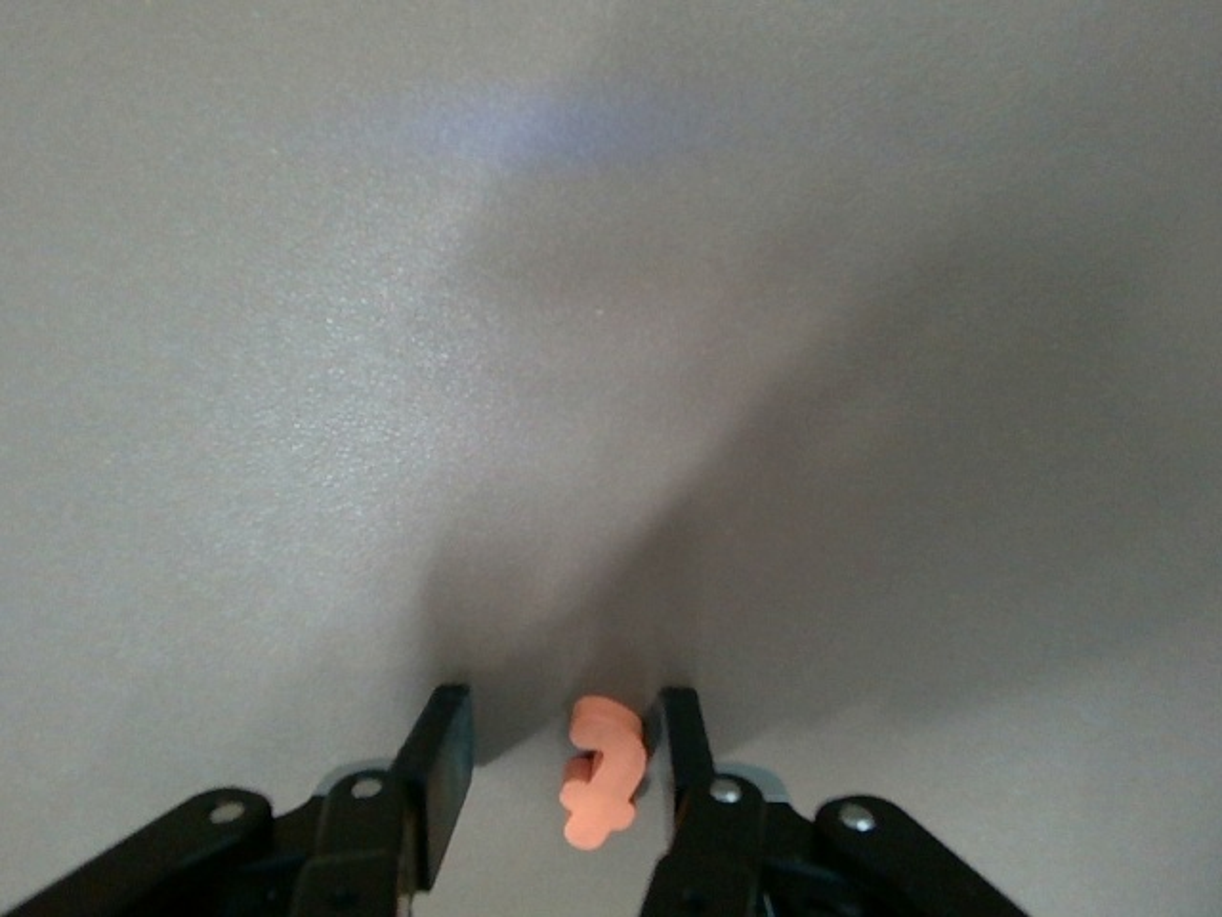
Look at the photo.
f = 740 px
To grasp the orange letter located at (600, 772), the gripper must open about 1.7 cm.
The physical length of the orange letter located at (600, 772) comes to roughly 3.2 cm.
